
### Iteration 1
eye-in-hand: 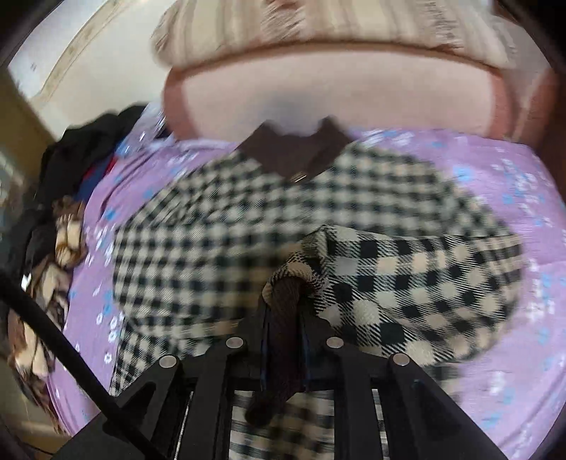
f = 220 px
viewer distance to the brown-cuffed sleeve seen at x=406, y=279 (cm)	15.8
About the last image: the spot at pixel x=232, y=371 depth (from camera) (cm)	6.7
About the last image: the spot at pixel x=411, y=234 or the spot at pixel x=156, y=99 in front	spot at pixel x=411, y=234

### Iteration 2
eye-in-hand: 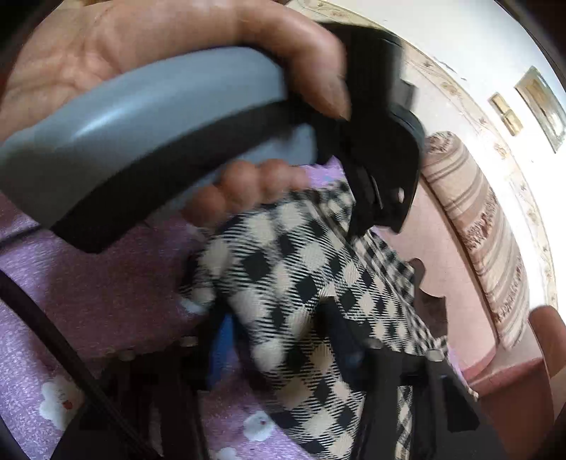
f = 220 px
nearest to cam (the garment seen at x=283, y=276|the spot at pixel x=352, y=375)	spot at pixel x=352, y=375
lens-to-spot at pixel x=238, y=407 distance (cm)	8.3
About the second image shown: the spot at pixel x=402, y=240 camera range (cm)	46.7
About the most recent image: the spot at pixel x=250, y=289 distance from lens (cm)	9.1
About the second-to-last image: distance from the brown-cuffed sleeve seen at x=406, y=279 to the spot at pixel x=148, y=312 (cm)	26.7
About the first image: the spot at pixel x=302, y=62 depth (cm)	26.6
